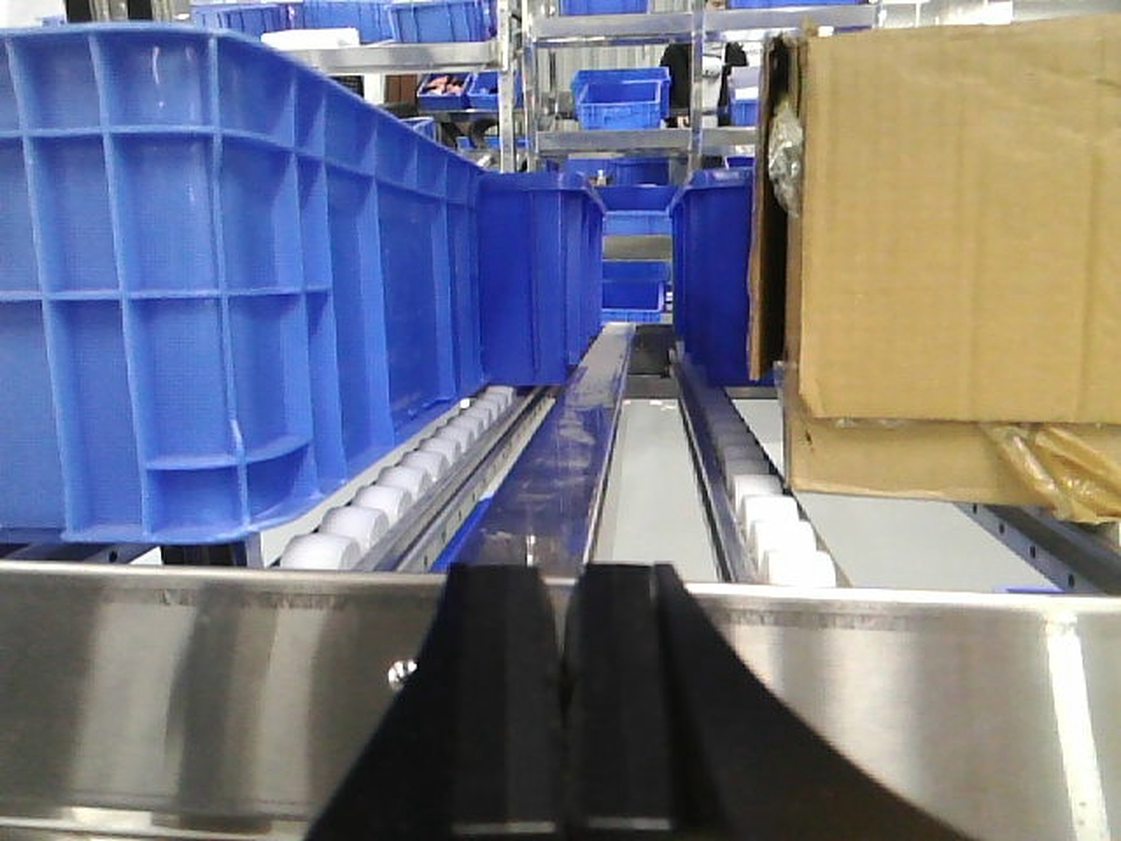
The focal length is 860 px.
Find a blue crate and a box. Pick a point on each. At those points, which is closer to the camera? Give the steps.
Blue crate: pixel (211, 282), depth ≈ 27.8 cm
Box: pixel (946, 226), depth ≈ 34.4 cm
Compare the depths: 27.8 < 34.4
Answer: blue crate
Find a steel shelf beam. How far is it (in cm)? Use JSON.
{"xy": [191, 684], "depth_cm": 21.8}
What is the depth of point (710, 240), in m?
0.68
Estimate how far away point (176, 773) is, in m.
0.22
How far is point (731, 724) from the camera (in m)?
0.08
